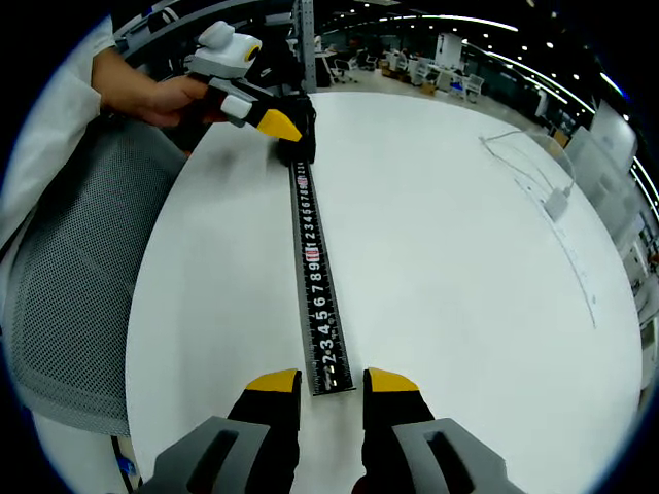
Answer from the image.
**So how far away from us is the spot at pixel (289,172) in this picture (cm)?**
It's roughly 24.9 centimetres from the lens.

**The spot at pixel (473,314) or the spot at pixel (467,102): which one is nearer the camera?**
The spot at pixel (473,314) is closer to the camera.

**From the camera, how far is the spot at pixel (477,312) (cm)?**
Roughly 15.2 centimetres.

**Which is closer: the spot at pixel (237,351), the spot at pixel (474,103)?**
That's the spot at pixel (237,351).

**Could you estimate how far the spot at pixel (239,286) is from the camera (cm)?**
16.4 centimetres.

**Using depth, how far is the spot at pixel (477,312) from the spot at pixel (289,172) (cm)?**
Estimated: 25.2 centimetres.

